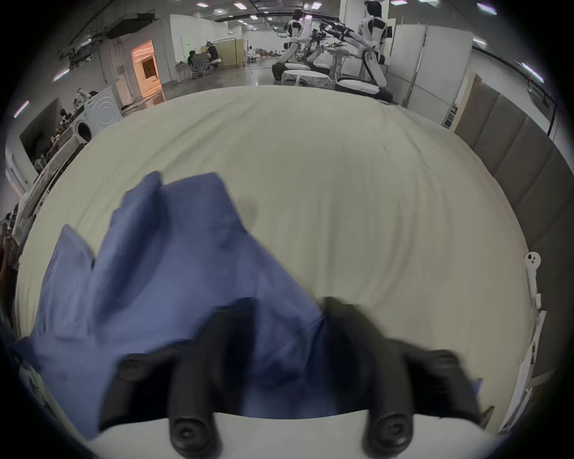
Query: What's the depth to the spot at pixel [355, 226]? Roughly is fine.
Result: 6 in
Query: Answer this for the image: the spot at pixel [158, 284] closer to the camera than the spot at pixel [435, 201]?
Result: yes
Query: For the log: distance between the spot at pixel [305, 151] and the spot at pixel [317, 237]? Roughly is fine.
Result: 5 in
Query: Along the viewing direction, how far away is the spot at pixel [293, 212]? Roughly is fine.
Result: 6 in
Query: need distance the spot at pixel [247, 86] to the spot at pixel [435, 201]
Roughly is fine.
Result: 26 in
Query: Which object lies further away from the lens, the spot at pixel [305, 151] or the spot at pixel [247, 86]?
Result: the spot at pixel [247, 86]
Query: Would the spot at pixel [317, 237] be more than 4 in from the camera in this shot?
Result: yes
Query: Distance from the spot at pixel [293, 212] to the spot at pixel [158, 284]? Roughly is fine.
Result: 5 in
